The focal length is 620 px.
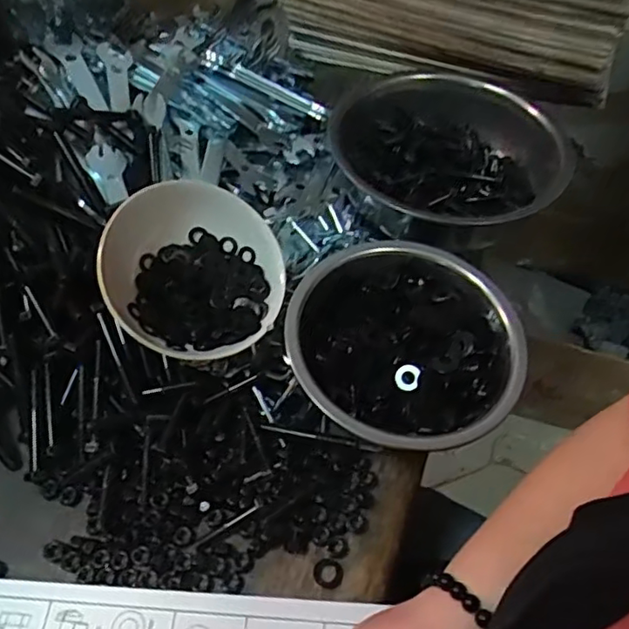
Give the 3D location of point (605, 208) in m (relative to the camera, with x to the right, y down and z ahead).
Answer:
(0.574, -0.208, 1.220)

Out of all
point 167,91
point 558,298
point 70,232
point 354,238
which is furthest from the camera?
point 558,298

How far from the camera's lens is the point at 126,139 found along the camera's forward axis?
0.557 m

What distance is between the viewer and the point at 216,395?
18.46 inches

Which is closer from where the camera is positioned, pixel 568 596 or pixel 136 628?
pixel 568 596

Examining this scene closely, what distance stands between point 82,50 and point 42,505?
0.439 m

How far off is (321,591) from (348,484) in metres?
0.075

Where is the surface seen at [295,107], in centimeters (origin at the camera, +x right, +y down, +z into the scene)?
(-2.0, -22.5, 67.4)

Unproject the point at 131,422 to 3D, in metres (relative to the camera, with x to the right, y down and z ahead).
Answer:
(-0.133, 0.078, 0.449)

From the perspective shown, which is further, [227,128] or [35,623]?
[227,128]

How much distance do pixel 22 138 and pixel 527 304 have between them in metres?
0.922

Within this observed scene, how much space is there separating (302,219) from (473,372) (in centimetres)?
22.2

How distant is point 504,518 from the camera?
387mm

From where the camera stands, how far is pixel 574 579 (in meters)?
0.289

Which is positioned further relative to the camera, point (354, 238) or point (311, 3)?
point (311, 3)

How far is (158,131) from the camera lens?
566 mm

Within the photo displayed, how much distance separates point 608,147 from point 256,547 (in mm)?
1123

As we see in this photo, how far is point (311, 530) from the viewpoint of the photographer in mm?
433

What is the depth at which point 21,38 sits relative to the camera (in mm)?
655

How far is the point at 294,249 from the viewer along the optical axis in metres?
0.567

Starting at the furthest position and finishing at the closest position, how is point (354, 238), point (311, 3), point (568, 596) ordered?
point (311, 3), point (354, 238), point (568, 596)

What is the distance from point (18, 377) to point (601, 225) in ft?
3.797

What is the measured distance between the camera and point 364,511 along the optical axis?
441mm
